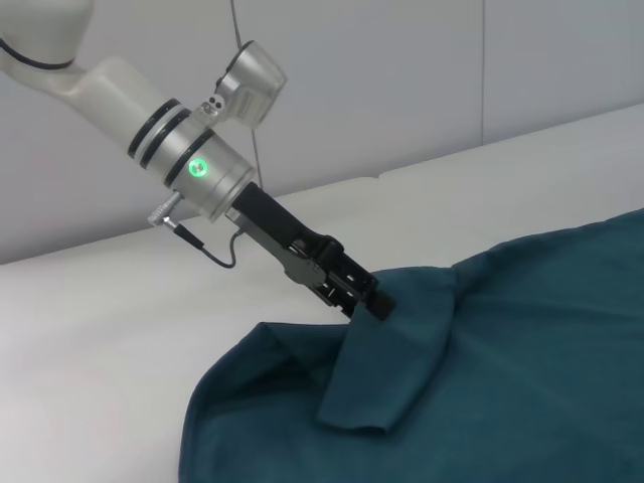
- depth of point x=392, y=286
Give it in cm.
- 52.5 centimetres
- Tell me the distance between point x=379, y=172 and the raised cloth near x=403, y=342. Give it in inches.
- 20.5 inches
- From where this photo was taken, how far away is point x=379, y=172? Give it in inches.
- 37.9 inches
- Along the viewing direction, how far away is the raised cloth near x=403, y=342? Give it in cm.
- 48.0 centimetres
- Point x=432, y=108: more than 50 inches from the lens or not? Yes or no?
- no
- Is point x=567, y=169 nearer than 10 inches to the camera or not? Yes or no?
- no
